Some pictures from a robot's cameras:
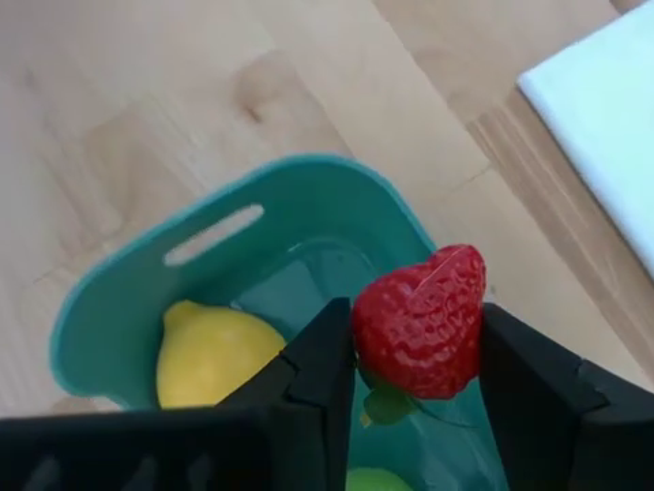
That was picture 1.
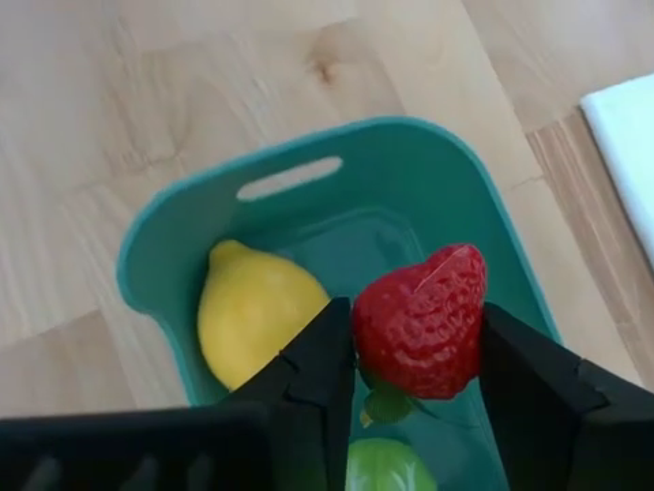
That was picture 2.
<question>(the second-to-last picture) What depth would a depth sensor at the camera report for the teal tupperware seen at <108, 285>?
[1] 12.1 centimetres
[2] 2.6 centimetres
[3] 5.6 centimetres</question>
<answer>1</answer>
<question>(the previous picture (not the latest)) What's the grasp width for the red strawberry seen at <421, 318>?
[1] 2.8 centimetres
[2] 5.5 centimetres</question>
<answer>1</answer>
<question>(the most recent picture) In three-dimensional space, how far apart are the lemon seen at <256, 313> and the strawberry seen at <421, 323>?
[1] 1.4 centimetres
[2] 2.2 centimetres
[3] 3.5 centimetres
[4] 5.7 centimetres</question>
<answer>4</answer>
